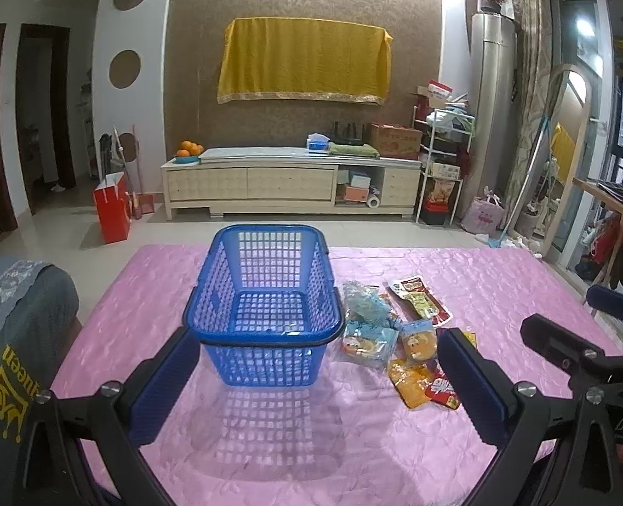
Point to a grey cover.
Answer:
(5, 359)

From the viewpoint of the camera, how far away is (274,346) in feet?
0.861

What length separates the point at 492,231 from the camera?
1738 millimetres

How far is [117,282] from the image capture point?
49.1 centimetres

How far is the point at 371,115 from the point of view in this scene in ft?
5.941

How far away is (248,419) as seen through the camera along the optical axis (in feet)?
0.971

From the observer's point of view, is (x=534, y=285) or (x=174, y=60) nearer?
(x=534, y=285)

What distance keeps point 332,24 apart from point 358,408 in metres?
1.997

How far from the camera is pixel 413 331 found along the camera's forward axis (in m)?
0.390

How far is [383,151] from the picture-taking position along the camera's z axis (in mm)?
1707

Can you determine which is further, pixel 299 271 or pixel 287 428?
pixel 299 271

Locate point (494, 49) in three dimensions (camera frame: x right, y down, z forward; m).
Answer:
(1.245, -1.376, 1.230)

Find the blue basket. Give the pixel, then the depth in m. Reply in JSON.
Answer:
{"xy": [262, 304], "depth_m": 0.485}

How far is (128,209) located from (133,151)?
491mm

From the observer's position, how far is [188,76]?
1.534 m

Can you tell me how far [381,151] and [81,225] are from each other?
88.15 inches

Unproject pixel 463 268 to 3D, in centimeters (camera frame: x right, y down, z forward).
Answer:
(37.0, 3.9, 61.6)

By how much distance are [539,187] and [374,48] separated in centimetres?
186.9

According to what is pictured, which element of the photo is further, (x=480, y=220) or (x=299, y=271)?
(x=480, y=220)
